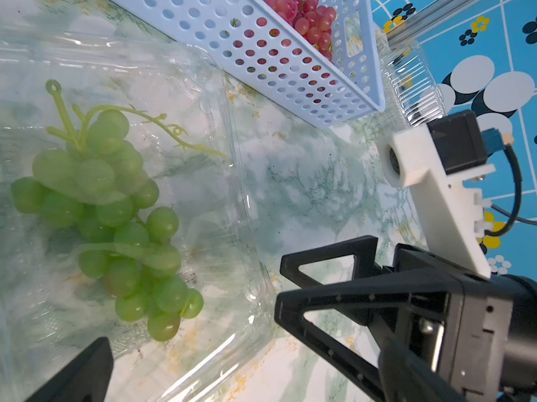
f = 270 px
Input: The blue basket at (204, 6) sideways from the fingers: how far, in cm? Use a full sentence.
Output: The side-to-side move that centers the gripper on the blue basket is 2.8 cm left.
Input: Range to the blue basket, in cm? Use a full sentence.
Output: The depth of the blue basket is 21.0 cm.
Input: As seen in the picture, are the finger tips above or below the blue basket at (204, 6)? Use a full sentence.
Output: The finger tips appear below the blue basket at (204, 6) in the picture.
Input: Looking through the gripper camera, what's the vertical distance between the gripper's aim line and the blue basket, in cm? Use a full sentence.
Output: The up/down offset of the blue basket from the tool axis, in the gripper's own frame, is 11.6 cm up.
